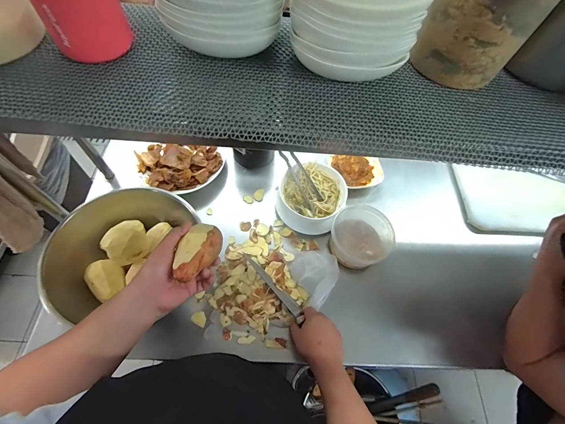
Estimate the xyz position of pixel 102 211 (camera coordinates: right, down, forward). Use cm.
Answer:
(-40.7, -0.1, 65.2)

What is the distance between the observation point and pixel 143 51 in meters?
0.39

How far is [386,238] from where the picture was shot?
0.76 meters

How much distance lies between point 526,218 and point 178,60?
2.818 ft

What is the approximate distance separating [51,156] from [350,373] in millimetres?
1552

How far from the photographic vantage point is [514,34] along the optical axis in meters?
0.33

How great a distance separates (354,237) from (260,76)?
0.47 m

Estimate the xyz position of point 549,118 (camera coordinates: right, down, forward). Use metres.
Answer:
(0.357, -0.124, 0.384)

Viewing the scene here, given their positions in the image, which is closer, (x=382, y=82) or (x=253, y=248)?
(x=382, y=82)

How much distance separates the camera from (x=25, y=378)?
0.35 m

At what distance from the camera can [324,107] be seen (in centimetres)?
36.1

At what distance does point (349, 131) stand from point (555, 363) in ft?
1.85

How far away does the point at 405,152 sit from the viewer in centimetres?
34.0

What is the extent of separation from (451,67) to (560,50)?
0.503ft

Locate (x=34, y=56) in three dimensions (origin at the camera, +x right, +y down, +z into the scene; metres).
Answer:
(-0.329, -0.206, 0.381)

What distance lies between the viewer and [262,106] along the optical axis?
1.159 ft

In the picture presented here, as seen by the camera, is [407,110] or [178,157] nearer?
[407,110]

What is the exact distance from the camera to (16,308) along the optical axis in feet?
5.22

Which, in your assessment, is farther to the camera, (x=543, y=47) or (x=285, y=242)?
(x=285, y=242)

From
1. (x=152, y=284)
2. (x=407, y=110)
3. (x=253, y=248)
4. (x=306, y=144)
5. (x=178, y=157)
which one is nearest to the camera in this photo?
(x=306, y=144)

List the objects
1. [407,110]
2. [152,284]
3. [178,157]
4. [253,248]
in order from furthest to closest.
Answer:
[178,157], [253,248], [152,284], [407,110]

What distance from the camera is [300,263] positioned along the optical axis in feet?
2.23

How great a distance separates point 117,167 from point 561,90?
1090 mm
